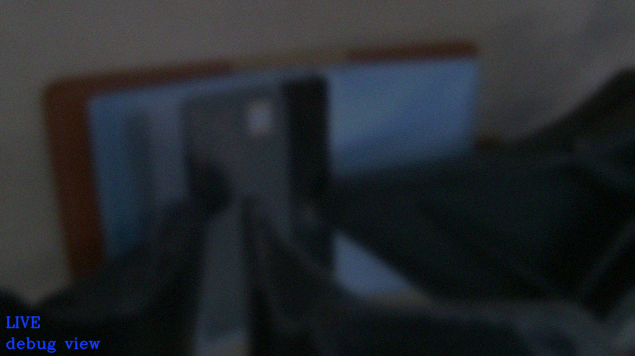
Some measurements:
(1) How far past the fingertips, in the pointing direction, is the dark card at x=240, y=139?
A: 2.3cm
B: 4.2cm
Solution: A
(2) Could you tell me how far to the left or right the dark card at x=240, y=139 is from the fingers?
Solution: right: 0.6cm
